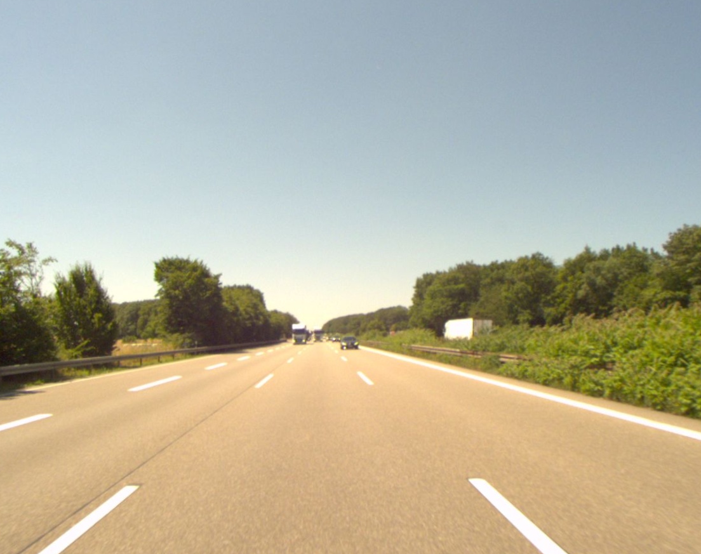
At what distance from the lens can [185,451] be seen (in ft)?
26.6

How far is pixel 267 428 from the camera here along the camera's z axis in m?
10.1

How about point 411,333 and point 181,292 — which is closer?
point 411,333

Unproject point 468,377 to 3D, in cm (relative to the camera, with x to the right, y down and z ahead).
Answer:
(397, 355, 1992)

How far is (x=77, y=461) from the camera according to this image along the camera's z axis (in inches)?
298

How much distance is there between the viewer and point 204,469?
276 inches

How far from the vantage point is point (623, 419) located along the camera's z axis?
404 inches

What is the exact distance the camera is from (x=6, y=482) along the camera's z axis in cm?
649

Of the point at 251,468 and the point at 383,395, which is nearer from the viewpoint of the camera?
the point at 251,468

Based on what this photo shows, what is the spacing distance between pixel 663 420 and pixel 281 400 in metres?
8.60

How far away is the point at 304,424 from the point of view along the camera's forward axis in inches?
412

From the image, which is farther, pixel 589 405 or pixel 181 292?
pixel 181 292

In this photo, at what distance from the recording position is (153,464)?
7.35 meters

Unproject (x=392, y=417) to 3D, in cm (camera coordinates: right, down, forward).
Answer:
(76, 277, 1109)

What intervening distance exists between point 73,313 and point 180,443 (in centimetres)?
2639

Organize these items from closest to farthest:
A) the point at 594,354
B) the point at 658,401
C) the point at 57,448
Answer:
the point at 57,448 < the point at 658,401 < the point at 594,354

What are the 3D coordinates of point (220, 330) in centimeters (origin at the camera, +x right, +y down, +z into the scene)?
(-1541, 640, 6579)

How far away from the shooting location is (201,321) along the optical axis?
5720 centimetres

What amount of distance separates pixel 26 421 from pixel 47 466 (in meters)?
5.18

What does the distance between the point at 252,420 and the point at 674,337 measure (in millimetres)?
8513

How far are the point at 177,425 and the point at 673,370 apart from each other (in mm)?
9567

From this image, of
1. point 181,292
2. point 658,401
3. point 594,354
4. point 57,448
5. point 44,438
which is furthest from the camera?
point 181,292

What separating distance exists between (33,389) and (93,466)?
14.3 m
